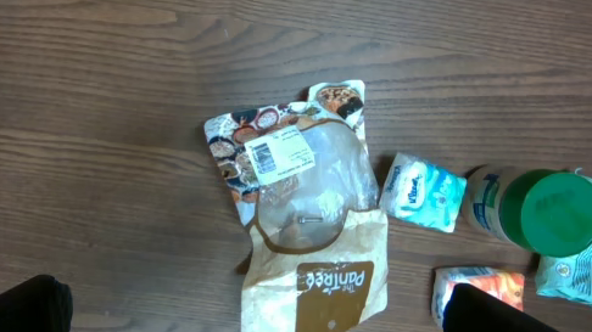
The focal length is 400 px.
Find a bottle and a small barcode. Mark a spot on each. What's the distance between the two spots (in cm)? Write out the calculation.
Bottle: pixel (536, 207), depth ≈ 29.4 cm
Small barcode: pixel (266, 164), depth ≈ 31.5 cm
Gap across the image ≈ 20.5 cm
Depth gap = 31.5 − 29.4 = 2.1 cm
Total distance = √(gap across the image² + depth gap²) = √(20.5² + 2.1²) = 20.6 cm
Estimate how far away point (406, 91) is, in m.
0.369
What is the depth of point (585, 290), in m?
0.354
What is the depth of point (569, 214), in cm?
29.5
